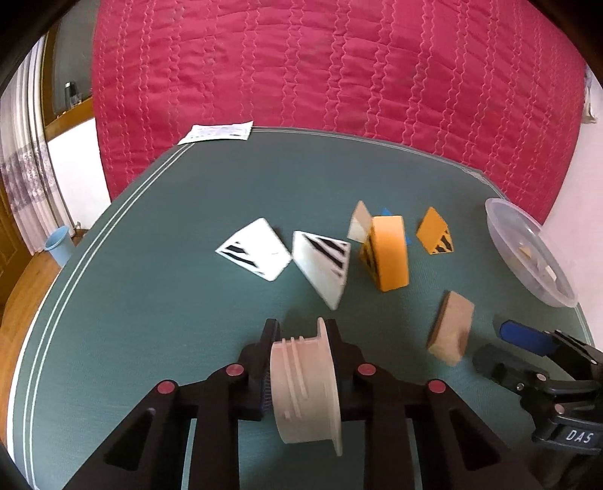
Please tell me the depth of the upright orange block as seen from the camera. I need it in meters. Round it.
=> 0.17m
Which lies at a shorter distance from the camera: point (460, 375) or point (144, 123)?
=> point (460, 375)
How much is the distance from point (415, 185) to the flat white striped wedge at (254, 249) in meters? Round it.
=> 0.29m
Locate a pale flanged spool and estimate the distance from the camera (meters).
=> (305, 392), 0.07m
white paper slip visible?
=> yes
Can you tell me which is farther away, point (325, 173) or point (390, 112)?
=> point (390, 112)
